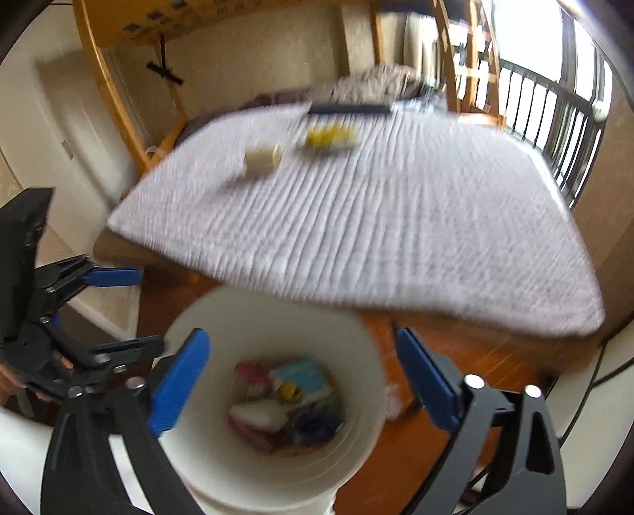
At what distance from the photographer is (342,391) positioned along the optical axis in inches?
14.97

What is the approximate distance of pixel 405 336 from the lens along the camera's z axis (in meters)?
0.100

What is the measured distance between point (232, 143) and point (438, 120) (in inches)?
14.76

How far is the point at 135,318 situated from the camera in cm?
119.5

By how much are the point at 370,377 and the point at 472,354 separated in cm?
91.7

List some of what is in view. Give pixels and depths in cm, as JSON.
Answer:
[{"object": "cream roll", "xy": [262, 159], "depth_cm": 27.1}]

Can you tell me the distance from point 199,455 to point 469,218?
40.2cm

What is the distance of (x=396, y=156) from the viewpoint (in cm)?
26.9

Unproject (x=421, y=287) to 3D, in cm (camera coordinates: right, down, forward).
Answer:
(8.4, 1.5, 16.2)

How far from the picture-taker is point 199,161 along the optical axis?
1.192 feet

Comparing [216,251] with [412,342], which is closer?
[412,342]

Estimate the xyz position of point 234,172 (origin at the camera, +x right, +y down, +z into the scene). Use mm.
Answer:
(-97, -129, 309)

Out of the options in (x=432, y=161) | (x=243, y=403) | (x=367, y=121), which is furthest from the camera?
(x=243, y=403)

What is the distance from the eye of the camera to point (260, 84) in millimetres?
1854

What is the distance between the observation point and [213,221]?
0.820 ft

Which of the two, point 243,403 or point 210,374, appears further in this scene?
point 243,403

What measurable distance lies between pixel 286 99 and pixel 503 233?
72.91 inches

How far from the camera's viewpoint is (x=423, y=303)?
0.509 feet
